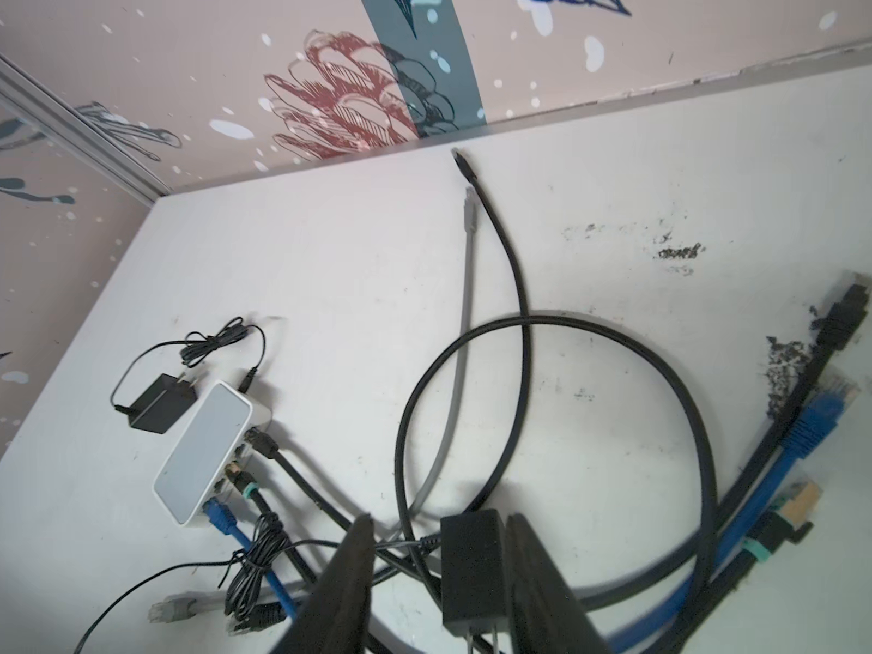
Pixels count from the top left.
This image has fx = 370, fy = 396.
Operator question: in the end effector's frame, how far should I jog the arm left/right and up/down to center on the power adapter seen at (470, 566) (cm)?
right 1.8 cm, down 10.8 cm
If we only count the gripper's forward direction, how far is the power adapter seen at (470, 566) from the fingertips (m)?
0.057 m
